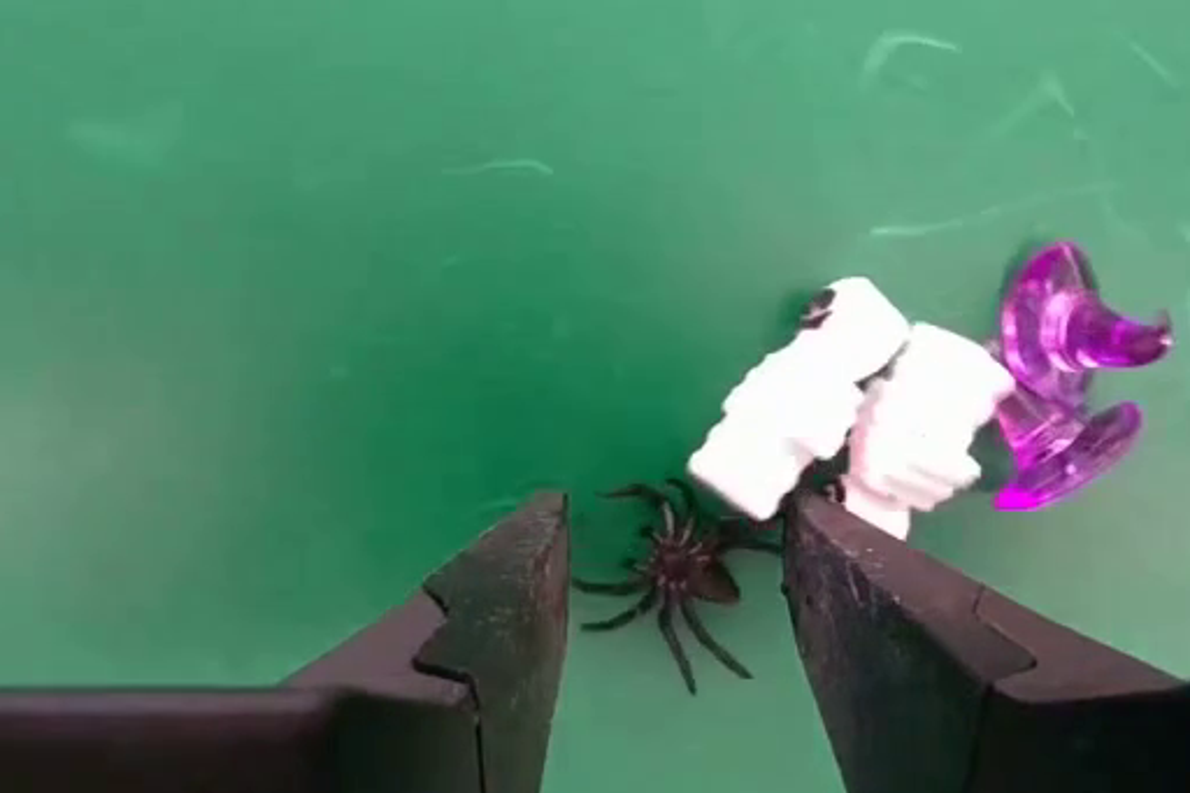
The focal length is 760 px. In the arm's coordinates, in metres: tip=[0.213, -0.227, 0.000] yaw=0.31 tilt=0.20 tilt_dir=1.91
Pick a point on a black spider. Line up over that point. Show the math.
Black spider: pixel (675, 568)
Spot straight below the gripper: (694, 522)
Offset right in the picture ≈ -0.003 m
Offset up in the picture ≈ -0.006 m
Picture right, in the arm's axes = (cos(yaw), sin(yaw)) = (cos(0.31), sin(0.31)) = (0.952, 0.305)
Picture up, in the arm's axes = (-sin(yaw), cos(yaw)) = (-0.305, 0.952)
Move = offset right · picture right + offset up · picture up = -0.003 · (0.952, 0.305) + (-0.006) · (-0.305, 0.952) = (-0.001, -0.007) m
Target = tip + move = (0.213, -0.227) + (-0.001, -0.007) = (0.212, -0.234) m
Distance to move = √((-0.001)² + (-0.007)²) = 0.007 m
Lined up already (within 0.02 m)? 0.007 < 0.02, so yes
